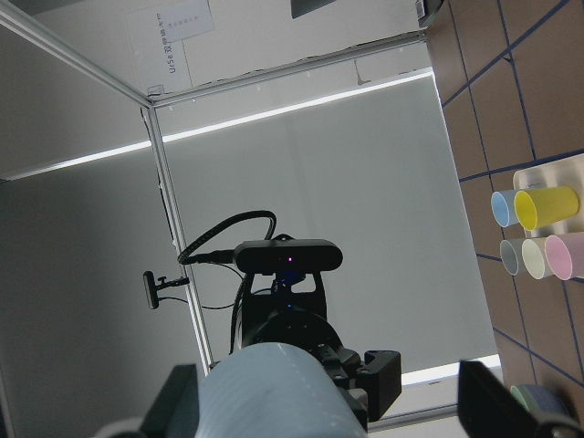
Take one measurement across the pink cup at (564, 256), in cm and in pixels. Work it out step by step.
Actual size ≈ 7.5 cm
Opposite edges: (564, 234), (564, 279)
Apparent size = 279 - 234 = 45 px
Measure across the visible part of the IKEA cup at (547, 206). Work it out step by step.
Actual size ≈ 6.5 cm
Opposite edges: (542, 188), (552, 223)
Apparent size = √((552 - 542)² + (223 - 188)²) = 36 px
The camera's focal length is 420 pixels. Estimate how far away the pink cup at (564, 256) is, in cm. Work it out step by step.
Distance from the camera = focal length × actual size / apparent size = 420 × 7.5 / 45 = 70.0 cm
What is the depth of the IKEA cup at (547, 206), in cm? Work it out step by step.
Distance from the camera = focal length × actual size / apparent size = 420 × 6.5 / 36 = 75.8 cm
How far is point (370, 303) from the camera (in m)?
2.514
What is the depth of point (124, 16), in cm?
264.2
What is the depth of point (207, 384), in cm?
19.5
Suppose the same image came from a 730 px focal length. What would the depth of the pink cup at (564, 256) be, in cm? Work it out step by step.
Distance from the camera = focal length × actual size / apparent size = 730 × 7.5 / 45 = 121.7 cm
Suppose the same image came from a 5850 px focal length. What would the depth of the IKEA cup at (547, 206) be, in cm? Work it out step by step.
Distance from the camera = focal length × actual size / apparent size = 5850 × 6.5 / 36 = 1056.2 cm
